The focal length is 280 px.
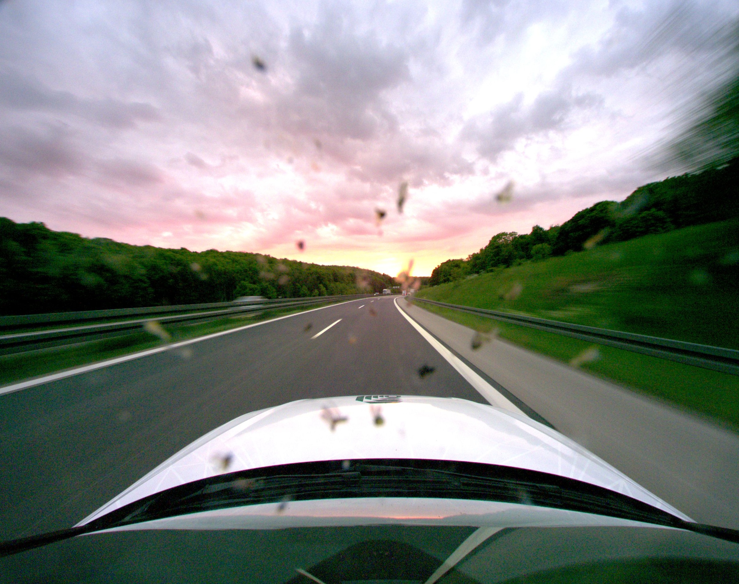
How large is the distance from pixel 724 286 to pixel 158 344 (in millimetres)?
15691

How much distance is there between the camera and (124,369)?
225 inches

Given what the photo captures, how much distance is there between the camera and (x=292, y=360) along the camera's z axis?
6357mm

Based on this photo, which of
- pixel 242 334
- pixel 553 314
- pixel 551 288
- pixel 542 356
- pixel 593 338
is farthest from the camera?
pixel 551 288

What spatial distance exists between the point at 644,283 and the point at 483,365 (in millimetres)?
7908

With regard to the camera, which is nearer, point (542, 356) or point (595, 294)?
point (542, 356)

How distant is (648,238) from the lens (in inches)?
564

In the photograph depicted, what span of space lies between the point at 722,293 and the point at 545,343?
4.74m

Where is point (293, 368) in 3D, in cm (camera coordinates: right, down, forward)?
(-165, 157, 562)

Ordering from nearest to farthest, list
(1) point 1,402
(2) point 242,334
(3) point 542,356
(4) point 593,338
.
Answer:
(1) point 1,402, (4) point 593,338, (3) point 542,356, (2) point 242,334

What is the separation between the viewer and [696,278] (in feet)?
26.0

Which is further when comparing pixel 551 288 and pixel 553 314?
pixel 551 288

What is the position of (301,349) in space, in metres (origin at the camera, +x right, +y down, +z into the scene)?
(-1.98, 1.58, 7.53)

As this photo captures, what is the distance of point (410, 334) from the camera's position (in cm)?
996

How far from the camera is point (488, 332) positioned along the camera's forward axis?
9.66 meters

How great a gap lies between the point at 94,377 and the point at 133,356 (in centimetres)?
197

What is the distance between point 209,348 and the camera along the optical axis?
7.83 meters

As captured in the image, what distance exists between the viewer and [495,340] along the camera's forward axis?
8.42m

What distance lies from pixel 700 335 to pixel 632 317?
5.66ft

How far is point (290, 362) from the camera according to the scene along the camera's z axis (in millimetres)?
6114

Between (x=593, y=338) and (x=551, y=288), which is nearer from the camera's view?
(x=593, y=338)

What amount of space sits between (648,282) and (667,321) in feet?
8.93

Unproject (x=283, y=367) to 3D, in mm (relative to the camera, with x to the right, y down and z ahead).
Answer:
(-1874, 1577, 5708)
